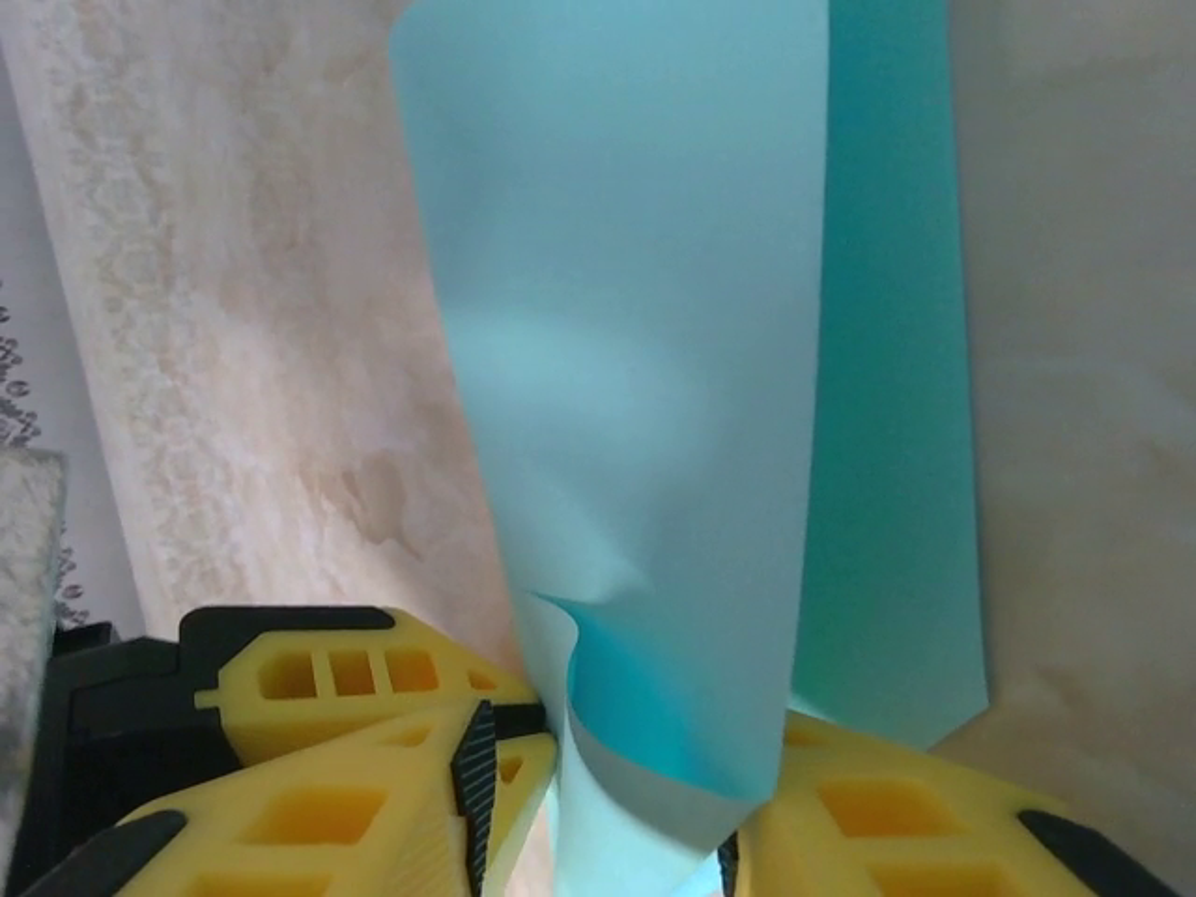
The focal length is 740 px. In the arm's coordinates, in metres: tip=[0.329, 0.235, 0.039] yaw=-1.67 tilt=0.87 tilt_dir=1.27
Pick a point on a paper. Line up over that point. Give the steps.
Paper: pixel (636, 337)
Where the gripper would land: (684, 688)
Error right in the picture ≈ -0.017 m
Error up in the picture ≈ 0.047 m
Picture right, in the arm's axes = (cos(yaw), sin(yaw)) = (cos(-1.67), sin(-1.67)) = (-0.099, -0.995)
Picture up, in the arm's axes = (-sin(yaw), cos(yaw)) = (0.995, -0.099)
Move = error right * picture right + error up * picture up = -0.017 * (-0.099, -0.995) + 0.047 * (0.995, -0.099) = (0.048, 0.012) m
Target = tip + move = (0.329, 0.235) + (0.048, 0.012) = (0.377, 0.247) m
Distance to move = sqrt(0.048^2 + 0.012^2) = 0.049 m
Lined up before the move (within 0.02 m)? 0.049 >= 0.02, so no
